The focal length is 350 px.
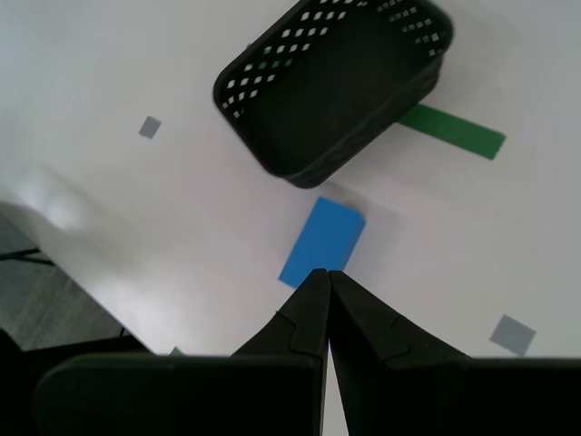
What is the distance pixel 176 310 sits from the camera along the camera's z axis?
0.369 metres

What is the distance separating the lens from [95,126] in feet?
1.478

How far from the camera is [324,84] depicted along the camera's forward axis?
0.367m

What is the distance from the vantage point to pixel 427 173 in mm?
317

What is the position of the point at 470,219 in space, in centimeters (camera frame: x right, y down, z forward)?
(14.9, 0.0, 29.9)

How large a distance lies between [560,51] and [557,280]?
0.197m

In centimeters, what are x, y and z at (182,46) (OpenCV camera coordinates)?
(-14.0, -21.4, 43.2)

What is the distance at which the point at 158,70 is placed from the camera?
1.432ft

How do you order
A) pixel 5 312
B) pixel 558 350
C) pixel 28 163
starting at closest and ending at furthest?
1. pixel 558 350
2. pixel 28 163
3. pixel 5 312

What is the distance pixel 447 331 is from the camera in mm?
290

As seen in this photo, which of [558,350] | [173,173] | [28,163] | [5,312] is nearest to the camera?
[558,350]

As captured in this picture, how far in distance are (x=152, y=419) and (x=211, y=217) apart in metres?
0.350

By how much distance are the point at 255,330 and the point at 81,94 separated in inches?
15.55

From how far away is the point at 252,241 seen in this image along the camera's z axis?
35.8 centimetres

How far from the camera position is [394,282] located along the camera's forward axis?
12.18 inches

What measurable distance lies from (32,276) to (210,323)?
146.3cm

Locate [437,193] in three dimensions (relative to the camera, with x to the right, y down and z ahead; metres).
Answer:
(0.125, -0.023, 0.311)

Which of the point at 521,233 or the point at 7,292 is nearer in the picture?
the point at 521,233

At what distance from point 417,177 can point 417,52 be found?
127 millimetres

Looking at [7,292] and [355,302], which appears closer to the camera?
[355,302]

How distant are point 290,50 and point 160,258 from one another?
265mm

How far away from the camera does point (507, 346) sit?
275 mm

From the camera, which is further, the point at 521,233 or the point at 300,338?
the point at 521,233
